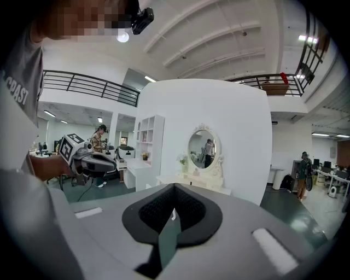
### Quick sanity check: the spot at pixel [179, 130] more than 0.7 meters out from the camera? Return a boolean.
True

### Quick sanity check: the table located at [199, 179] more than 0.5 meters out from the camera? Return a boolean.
True

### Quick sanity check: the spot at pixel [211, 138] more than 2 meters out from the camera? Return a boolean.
False

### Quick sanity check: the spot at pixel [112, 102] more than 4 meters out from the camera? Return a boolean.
False

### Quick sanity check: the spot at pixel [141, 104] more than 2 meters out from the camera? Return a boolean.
True

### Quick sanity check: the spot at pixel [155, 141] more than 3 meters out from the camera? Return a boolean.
False

